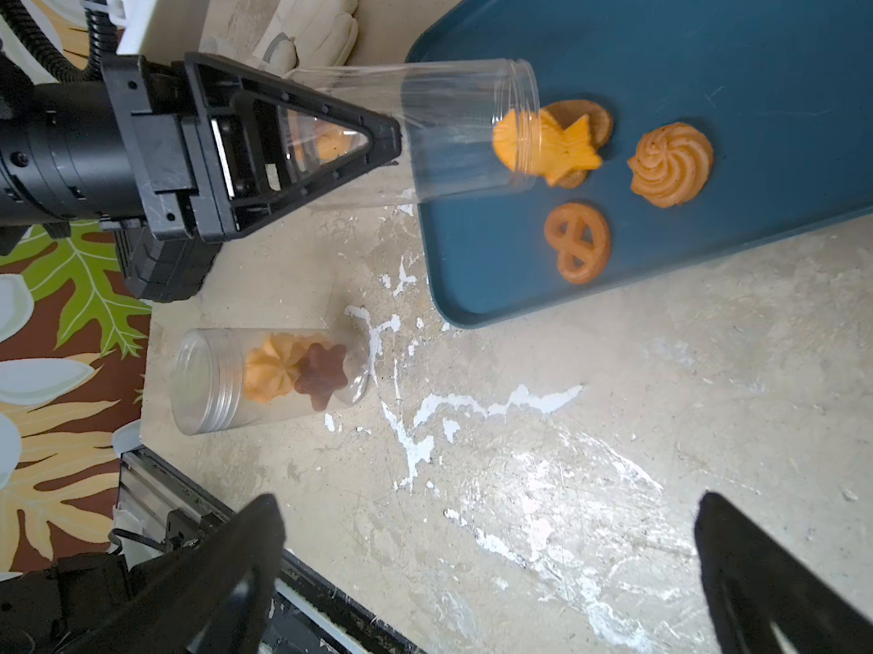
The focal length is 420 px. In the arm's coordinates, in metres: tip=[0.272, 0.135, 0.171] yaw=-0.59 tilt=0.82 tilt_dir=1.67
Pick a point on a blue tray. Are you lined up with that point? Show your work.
Blue tray: at (793, 41)
Spot straight below the gripper: (653, 418)
Error right in the picture ~ 0.074 m
Error up in the picture ~ 0.171 m
Picture right, in the arm's axes = (cos(yaw), sin(yaw)) = (cos(-0.59), sin(-0.59)) = (0.831, -0.556)
Picture up, in the arm's axes = (-sin(yaw), cos(yaw)) = (0.556, 0.831)
Move = error right * picture right + error up * picture up = 0.074 * (0.831, -0.556) + 0.171 * (0.556, 0.831) = (0.157, 0.101) m
Target = tip + move = (0.272, 0.135) + (0.157, 0.101) = (0.429, 0.236) m
Length of the move = sqrt(0.157**2 + 0.101**2) = 0.187 m
Lined up (within 0.02 m)? 0.187 >= 0.02, so no
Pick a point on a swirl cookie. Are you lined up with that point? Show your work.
Swirl cookie: at (672, 162)
Spot straight below the gripper: (653, 418)
Error right in the picture ~ 0.019 m
Error up in the picture ~ 0.124 m
Picture right, in the arm's axes = (cos(yaw), sin(yaw)) = (cos(-0.59), sin(-0.59)) = (0.831, -0.556)
Picture up, in the arm's axes = (-sin(yaw), cos(yaw)) = (0.556, 0.831)
Move = error right * picture right + error up * picture up = 0.019 * (0.831, -0.556) + 0.124 * (0.556, 0.831) = (0.085, 0.092) m
Target = tip + move = (0.272, 0.135) + (0.085, 0.092) = (0.357, 0.227) m
Length of the move = sqrt(0.085**2 + 0.092**2) = 0.125 m
Lined up (within 0.02 m)? 0.125 >= 0.02, so no
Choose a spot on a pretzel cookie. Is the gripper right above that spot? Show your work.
Pretzel cookie: at (577, 239)
Spot straight below the gripper: (653, 418)
Error right in the picture ~ -0.036 m
Error up in the picture ~ 0.095 m
Picture right, in the arm's axes = (cos(yaw), sin(yaw)) = (cos(-0.59), sin(-0.59)) = (0.831, -0.556)
Picture up, in the arm's axes = (-sin(yaw), cos(yaw)) = (0.556, 0.831)
Move = error right * picture right + error up * picture up = -0.036 * (0.831, -0.556) + 0.095 * (0.556, 0.831) = (0.023, 0.099) m
Target = tip + move = (0.272, 0.135) + (0.023, 0.099) = (0.295, 0.234) m
Length of the move = sqrt(0.023**2 + 0.099**2) = 0.102 m
Lined up (within 0.02 m)? 0.102 >= 0.02, so no
